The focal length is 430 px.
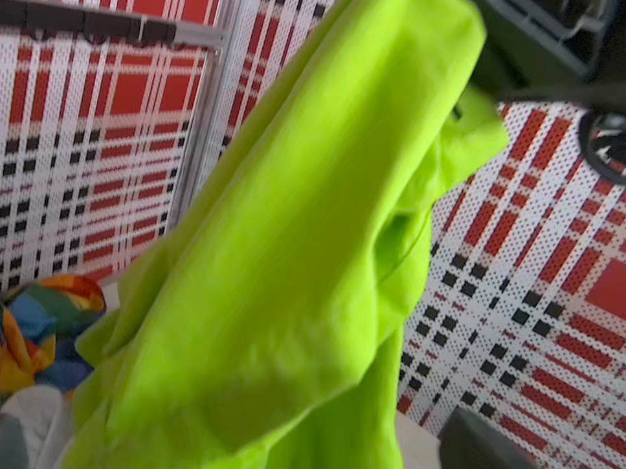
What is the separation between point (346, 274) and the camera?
14.0 centimetres

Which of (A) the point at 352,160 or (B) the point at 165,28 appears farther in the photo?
(B) the point at 165,28

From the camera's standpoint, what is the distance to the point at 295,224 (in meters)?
0.150

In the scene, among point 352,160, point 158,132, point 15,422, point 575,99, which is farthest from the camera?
point 158,132

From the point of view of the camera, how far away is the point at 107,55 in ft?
1.935

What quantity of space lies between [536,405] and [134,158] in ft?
2.543

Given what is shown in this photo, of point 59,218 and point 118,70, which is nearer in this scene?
point 118,70

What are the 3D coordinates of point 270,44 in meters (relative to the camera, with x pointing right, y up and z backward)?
(-0.080, 0.335, -0.793)

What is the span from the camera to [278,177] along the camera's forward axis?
0.476 ft

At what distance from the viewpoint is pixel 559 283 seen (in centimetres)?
73.2

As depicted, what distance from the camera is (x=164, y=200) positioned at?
903 millimetres

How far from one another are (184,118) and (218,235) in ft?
2.498

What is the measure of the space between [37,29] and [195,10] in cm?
33.7

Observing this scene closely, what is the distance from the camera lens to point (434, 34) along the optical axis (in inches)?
6.28

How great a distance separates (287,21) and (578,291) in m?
0.609

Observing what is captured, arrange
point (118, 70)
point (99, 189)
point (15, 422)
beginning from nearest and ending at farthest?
point (15, 422) < point (118, 70) < point (99, 189)

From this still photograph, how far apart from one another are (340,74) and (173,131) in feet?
2.437

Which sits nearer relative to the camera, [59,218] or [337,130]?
[337,130]

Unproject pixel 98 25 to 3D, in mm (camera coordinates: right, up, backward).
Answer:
(-279, 257, -510)

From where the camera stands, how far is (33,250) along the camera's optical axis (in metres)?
0.655

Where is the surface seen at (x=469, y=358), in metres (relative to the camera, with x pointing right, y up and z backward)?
(0.250, -0.188, -0.815)

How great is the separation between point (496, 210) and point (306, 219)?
0.643 m

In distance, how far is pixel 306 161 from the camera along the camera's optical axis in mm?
149
